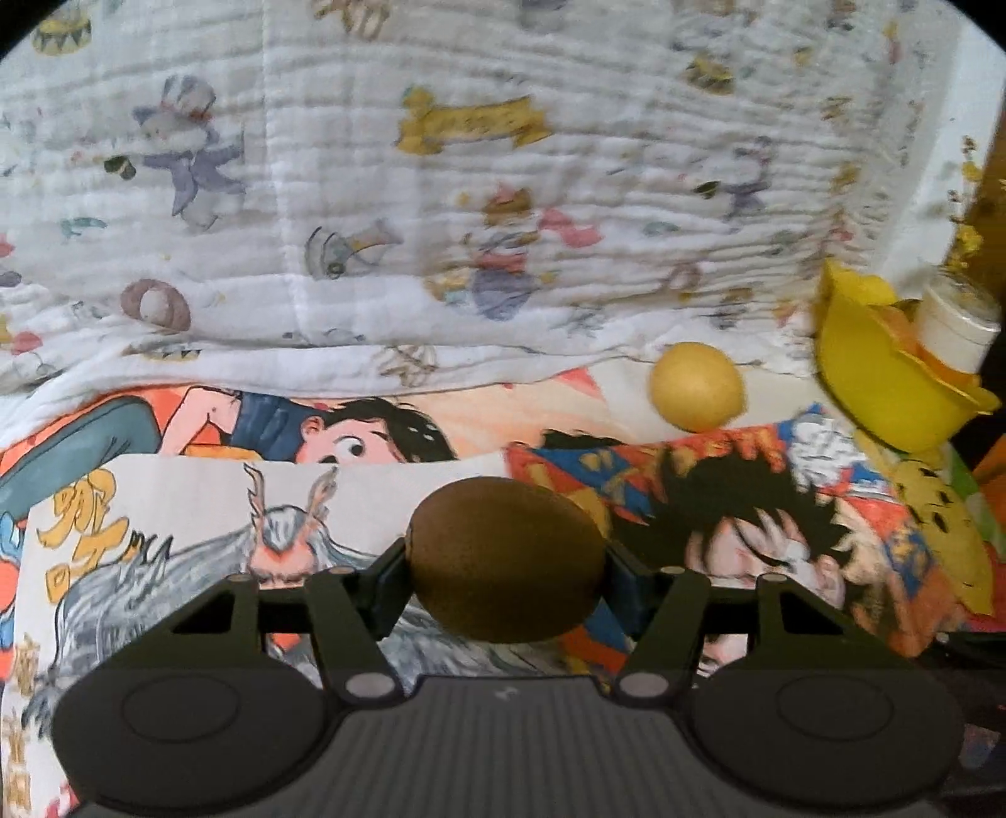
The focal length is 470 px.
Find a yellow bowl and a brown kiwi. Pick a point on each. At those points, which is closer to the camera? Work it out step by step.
Yellow bowl: pixel (878, 382), depth: about 29.3 cm
Brown kiwi: pixel (504, 557), depth: about 12.1 cm
Compare the depths: 12.1 < 29.3
Closer to the camera: brown kiwi
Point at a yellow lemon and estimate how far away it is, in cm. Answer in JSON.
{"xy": [696, 387], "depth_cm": 26.1}
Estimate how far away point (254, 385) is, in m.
0.211
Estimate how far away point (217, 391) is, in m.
0.205
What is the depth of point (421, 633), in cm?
17.1
